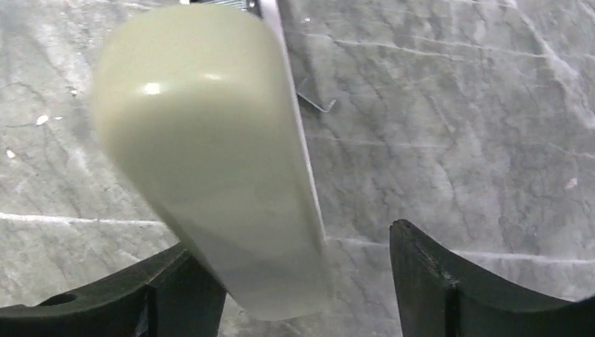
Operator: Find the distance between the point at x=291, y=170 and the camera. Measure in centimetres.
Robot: Around 6.7 cm
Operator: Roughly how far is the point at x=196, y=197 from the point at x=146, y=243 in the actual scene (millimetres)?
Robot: Around 99 mm
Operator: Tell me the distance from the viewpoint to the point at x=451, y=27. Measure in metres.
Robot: Around 0.137 m
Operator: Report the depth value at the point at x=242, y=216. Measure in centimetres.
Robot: Around 7.7 cm
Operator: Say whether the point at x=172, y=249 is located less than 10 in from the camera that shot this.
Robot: Yes
